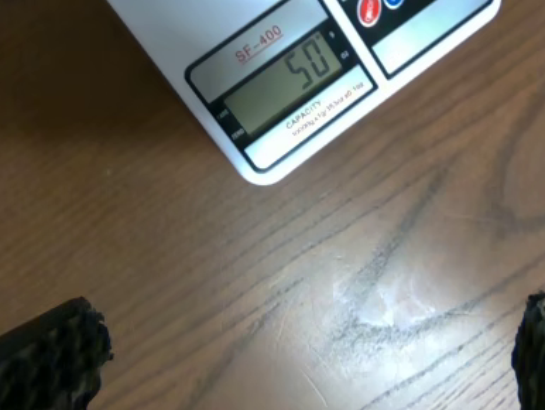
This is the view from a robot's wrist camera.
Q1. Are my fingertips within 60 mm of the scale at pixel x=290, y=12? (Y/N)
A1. N.

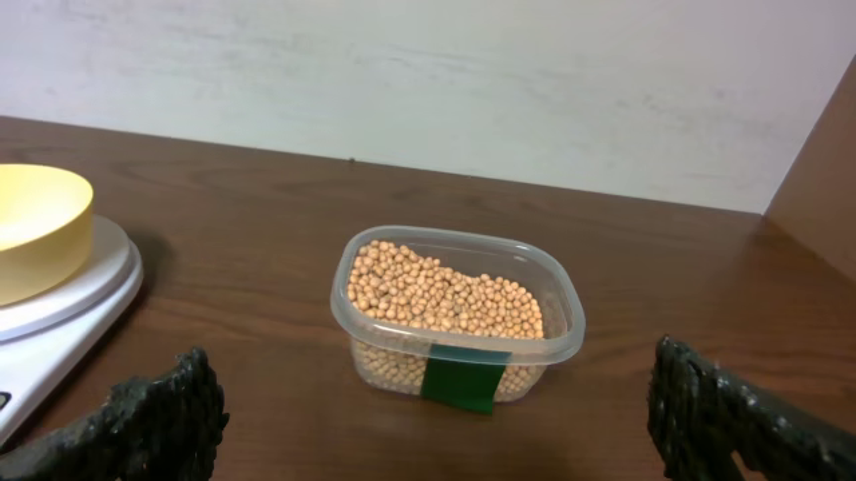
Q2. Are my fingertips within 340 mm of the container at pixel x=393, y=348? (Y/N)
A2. Y.

